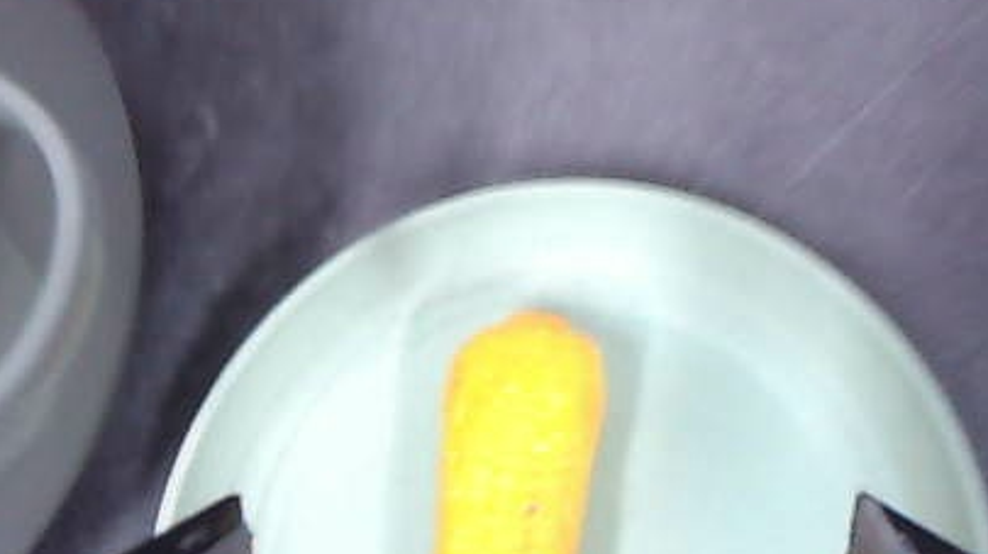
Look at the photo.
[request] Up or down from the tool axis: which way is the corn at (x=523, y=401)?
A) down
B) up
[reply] A
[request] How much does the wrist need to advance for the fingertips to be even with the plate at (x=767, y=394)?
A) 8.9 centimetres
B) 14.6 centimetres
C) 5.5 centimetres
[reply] B
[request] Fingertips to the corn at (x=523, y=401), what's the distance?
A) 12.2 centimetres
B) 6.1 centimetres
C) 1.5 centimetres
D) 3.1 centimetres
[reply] A
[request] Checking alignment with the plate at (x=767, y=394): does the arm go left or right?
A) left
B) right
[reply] B
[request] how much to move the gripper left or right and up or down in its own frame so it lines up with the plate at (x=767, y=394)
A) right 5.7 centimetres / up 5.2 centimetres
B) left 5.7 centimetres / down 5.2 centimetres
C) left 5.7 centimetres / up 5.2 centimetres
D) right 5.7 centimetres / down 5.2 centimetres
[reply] D
